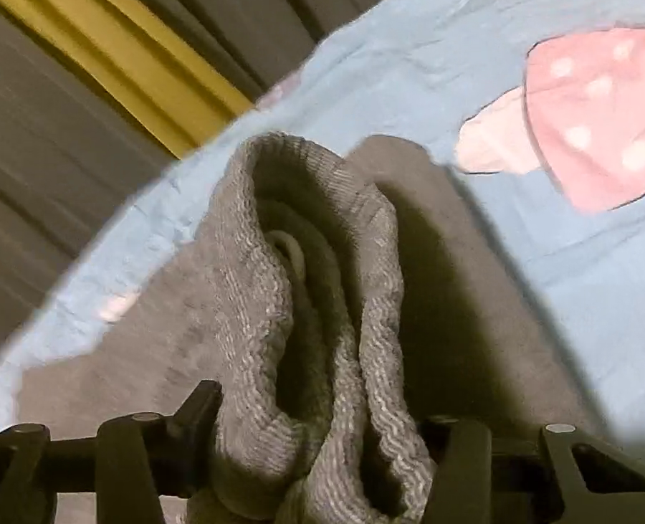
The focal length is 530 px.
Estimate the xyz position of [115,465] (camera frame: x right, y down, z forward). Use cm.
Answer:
(-3.2, 3.3, 7.5)

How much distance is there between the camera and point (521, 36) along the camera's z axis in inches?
11.86

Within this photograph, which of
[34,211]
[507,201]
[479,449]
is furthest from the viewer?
[34,211]

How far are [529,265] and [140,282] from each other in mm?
354

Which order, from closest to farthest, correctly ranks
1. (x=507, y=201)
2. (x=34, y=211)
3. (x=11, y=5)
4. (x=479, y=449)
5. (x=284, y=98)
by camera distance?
1. (x=479, y=449)
2. (x=507, y=201)
3. (x=284, y=98)
4. (x=11, y=5)
5. (x=34, y=211)

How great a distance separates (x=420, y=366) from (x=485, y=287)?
0.039 m

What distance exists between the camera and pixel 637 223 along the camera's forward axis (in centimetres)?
19.3

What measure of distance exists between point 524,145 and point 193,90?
3.165ft

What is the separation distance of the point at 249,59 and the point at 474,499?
1198mm

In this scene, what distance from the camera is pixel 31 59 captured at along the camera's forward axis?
0.974 m

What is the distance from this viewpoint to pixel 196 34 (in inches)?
42.04

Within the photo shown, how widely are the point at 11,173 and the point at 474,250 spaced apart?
1.224m

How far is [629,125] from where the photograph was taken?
0.707 feet

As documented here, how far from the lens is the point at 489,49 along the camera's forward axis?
31.7 centimetres

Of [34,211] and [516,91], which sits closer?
[516,91]

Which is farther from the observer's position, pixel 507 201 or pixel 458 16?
pixel 458 16

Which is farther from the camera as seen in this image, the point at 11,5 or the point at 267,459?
the point at 11,5

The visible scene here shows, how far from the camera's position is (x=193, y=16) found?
1053mm

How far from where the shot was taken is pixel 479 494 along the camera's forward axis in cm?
6.9

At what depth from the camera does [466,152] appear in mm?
280

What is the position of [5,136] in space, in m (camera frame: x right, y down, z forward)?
(-0.734, -0.299, 1.052)

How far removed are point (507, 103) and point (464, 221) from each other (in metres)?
0.099

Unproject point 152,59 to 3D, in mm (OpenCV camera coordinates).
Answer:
(-354, -433, 1024)
